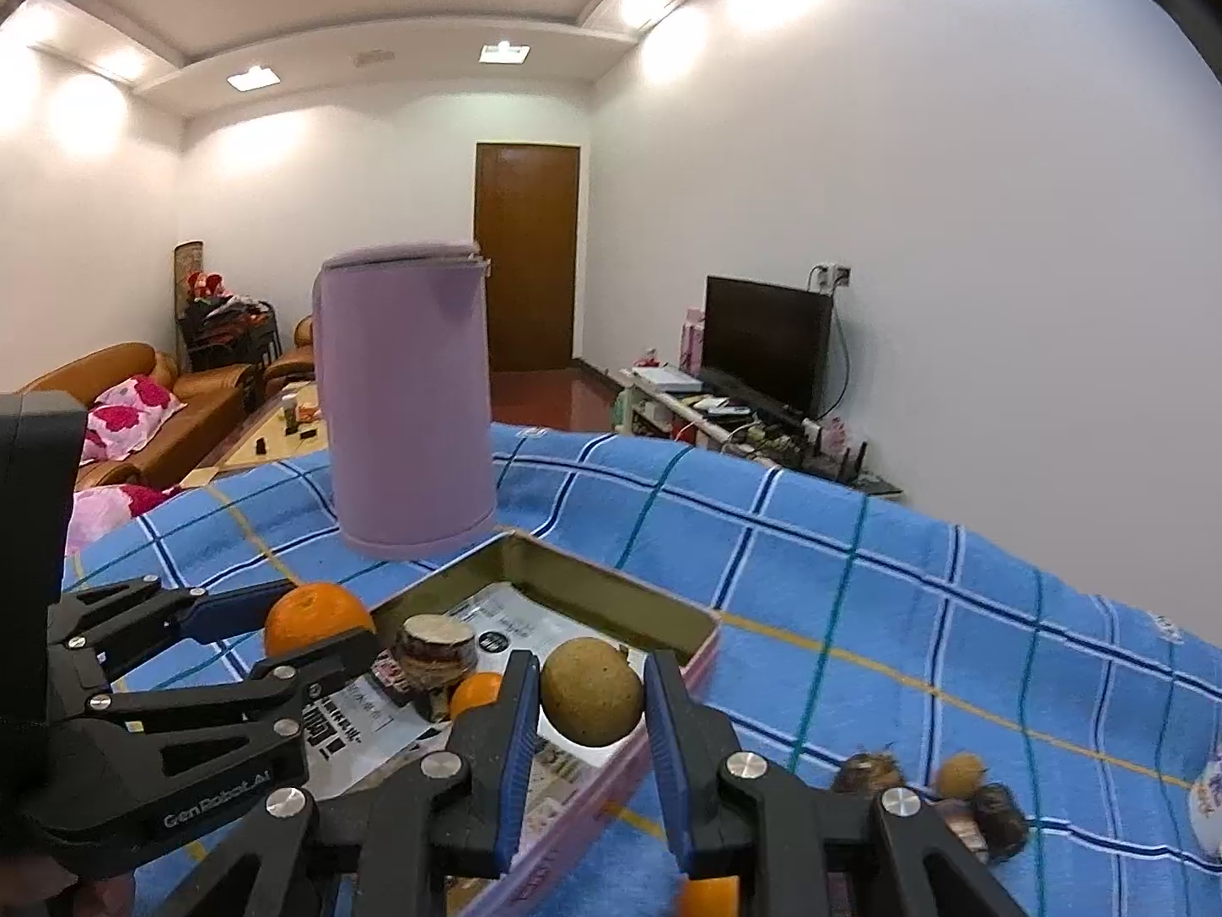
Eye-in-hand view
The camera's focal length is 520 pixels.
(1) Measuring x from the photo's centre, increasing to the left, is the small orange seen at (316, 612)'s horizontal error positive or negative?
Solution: positive
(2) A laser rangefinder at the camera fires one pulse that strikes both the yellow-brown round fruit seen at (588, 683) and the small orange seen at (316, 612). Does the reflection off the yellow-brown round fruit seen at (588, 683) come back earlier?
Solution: yes
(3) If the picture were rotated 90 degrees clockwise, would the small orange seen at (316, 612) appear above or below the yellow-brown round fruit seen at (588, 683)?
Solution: above
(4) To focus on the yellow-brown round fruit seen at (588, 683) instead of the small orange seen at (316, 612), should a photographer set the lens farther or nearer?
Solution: nearer
